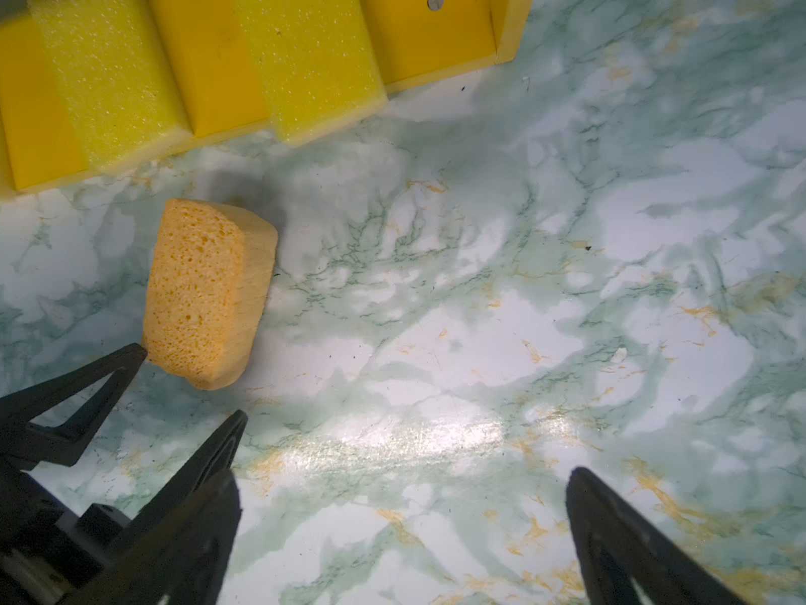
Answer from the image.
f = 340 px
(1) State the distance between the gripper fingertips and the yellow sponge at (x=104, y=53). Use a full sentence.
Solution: Distance from the claw tips to the yellow sponge at (x=104, y=53) is estimated at 290 mm.
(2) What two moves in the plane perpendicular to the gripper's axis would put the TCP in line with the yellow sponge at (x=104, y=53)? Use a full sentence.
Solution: The in-plane displacement from the gripper axis to the yellow sponge at (x=104, y=53) amounts to 184 mm left and 120 mm up.
